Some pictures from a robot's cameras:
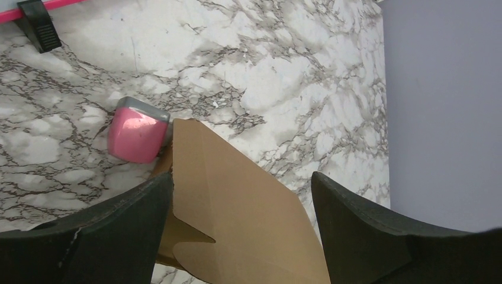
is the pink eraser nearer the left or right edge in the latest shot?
Left

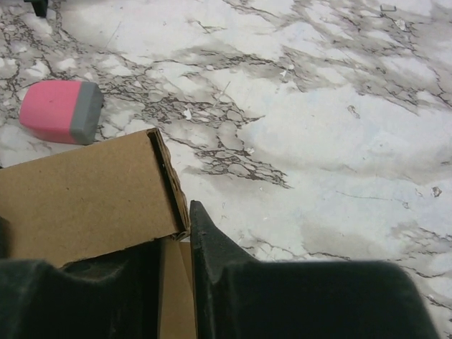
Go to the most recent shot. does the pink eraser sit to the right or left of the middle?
Left

